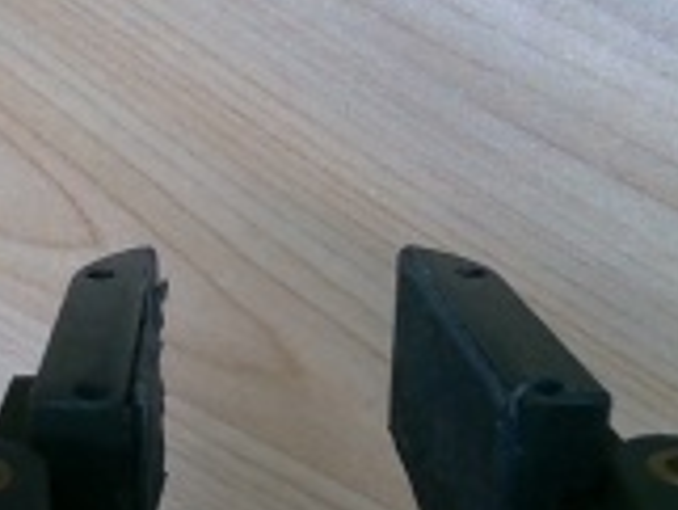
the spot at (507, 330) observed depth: 85 millimetres.
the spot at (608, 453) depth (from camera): 76 millimetres.
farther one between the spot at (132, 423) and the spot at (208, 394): The spot at (208, 394).
